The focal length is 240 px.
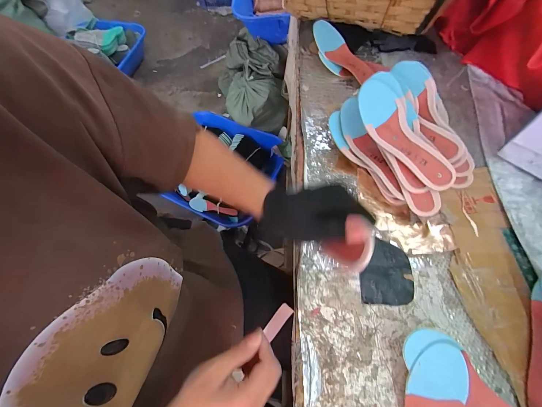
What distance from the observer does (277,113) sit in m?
1.160

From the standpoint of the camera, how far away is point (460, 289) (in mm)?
361

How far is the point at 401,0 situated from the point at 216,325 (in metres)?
0.691

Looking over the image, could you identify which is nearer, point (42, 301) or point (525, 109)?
point (42, 301)

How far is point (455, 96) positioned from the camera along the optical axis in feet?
1.764

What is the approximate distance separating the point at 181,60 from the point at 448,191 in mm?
2064

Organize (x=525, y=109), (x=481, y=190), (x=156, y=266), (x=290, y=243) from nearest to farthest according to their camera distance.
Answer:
(x=156, y=266)
(x=481, y=190)
(x=525, y=109)
(x=290, y=243)

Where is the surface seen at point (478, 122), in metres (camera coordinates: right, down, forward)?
(0.432, -0.170, 0.505)

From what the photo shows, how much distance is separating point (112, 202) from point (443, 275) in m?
0.452

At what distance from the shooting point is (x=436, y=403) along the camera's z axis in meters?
0.299

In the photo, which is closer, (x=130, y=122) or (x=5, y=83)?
(x=5, y=83)

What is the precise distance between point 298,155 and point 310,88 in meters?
0.194

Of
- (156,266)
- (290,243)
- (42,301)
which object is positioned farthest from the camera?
(290,243)

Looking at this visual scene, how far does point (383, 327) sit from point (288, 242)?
0.655 meters

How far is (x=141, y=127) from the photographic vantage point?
0.262m

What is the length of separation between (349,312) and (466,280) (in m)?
0.185

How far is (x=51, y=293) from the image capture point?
182 mm

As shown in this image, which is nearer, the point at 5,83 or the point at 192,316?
the point at 5,83

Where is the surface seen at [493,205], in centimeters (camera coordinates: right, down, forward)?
(37.7, 0.3, 41.2)

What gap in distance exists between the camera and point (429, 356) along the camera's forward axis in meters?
0.304

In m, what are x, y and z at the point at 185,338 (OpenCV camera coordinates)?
(-0.118, 0.186, 0.335)

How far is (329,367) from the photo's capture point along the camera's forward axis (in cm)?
32.2

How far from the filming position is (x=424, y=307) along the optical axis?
0.354m
